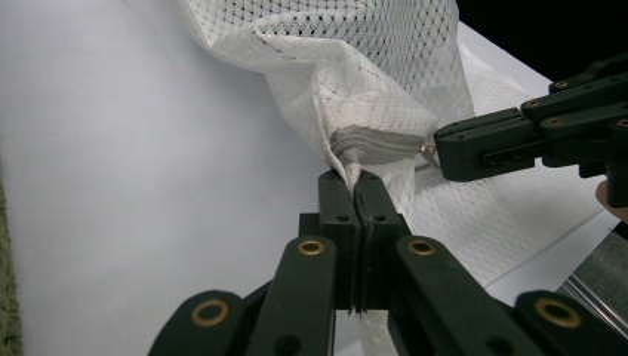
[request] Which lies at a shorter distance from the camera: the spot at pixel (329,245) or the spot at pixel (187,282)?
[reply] the spot at pixel (329,245)
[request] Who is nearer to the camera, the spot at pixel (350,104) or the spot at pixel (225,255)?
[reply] the spot at pixel (350,104)
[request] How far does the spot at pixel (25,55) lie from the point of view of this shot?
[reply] 21 cm
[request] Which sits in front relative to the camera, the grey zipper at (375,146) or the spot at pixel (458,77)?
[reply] the grey zipper at (375,146)
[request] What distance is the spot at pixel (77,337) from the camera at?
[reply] 12 cm
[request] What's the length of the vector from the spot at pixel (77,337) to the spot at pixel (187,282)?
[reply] 4 cm
